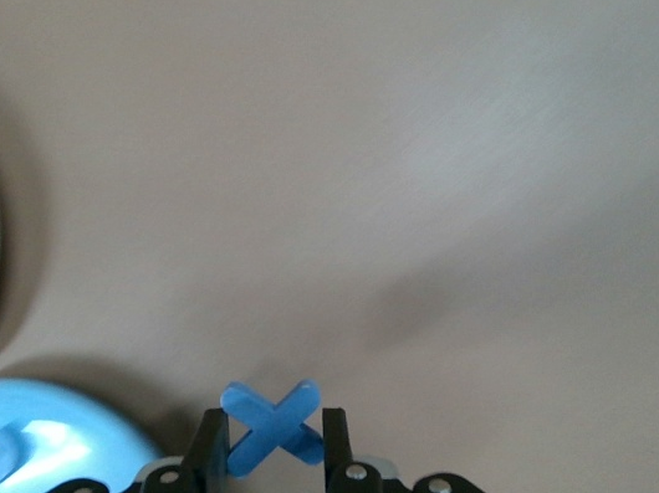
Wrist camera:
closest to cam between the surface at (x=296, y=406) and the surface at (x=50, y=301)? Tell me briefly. The surface at (x=296, y=406) sits closer.
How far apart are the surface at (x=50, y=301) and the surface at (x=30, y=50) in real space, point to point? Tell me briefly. 5.4 inches or so.
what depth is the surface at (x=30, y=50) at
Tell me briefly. Maybe 10.0 inches.
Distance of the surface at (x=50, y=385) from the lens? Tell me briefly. Roughly 9.8 inches.
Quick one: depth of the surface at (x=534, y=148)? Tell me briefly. Close to 9.2 inches.
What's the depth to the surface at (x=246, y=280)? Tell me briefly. Depth: 9.6 inches.
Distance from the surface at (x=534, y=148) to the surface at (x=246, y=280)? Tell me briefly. Straight line: 6.1 inches.
